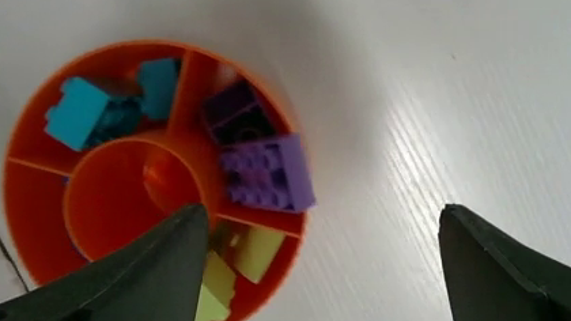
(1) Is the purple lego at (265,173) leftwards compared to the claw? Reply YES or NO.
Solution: YES
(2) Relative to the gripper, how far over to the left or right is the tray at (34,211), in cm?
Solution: left 14.9 centimeters
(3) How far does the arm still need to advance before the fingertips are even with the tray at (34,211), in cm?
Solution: approx. 6.9 centimeters
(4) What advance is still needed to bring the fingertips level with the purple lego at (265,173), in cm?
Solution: approx. 6.2 centimeters
